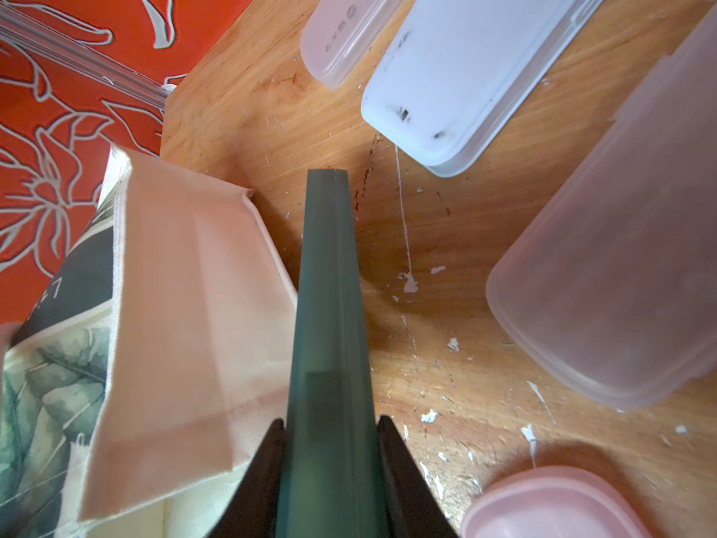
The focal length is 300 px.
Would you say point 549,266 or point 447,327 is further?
point 447,327

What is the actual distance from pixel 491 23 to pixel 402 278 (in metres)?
0.140

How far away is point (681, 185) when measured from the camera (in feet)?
0.420

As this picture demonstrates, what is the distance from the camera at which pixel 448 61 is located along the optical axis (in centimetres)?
17.4

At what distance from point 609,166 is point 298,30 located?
327mm

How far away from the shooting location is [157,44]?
0.514 metres

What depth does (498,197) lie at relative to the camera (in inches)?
7.00

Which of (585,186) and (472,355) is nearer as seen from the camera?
(585,186)

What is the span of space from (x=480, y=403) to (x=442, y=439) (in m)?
0.031

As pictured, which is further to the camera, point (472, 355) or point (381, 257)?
point (381, 257)

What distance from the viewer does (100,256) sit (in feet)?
0.640

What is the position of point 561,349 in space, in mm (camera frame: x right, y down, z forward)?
(88, 33, 140)

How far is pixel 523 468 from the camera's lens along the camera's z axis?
0.158 meters

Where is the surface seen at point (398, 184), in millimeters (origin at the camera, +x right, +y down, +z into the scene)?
(28, -58, 220)

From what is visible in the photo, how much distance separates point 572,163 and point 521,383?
105 mm

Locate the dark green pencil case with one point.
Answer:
(327, 279)

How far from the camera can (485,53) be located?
162mm

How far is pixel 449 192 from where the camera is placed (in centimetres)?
19.6
